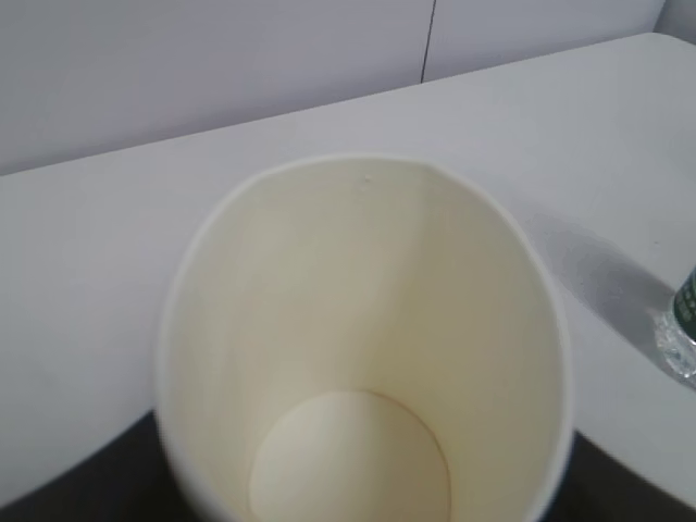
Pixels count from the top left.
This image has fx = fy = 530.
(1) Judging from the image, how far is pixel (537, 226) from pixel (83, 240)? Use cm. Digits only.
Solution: 28.6
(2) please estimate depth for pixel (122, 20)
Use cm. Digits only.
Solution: 35.5
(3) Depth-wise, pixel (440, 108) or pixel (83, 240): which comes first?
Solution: pixel (83, 240)
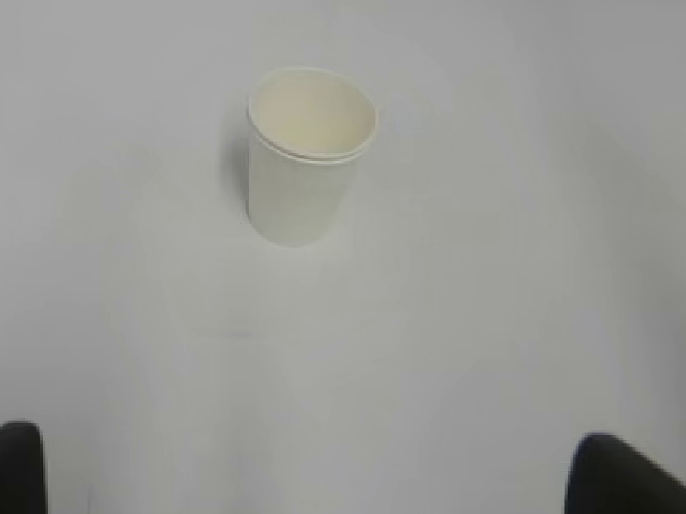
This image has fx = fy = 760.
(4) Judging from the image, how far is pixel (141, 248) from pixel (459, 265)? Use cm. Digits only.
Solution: 19.0
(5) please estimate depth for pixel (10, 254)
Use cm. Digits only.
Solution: 41.2
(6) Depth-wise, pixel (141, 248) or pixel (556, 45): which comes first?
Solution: pixel (141, 248)
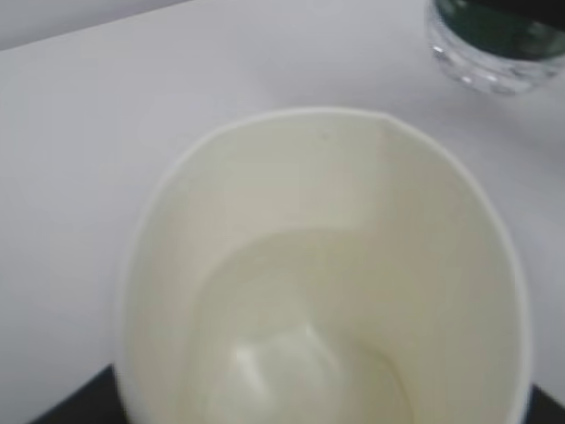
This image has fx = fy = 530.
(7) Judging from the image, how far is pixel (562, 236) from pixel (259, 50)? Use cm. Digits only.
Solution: 22.8
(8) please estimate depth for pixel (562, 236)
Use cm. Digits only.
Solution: 26.4
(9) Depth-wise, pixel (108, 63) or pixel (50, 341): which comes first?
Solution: pixel (50, 341)
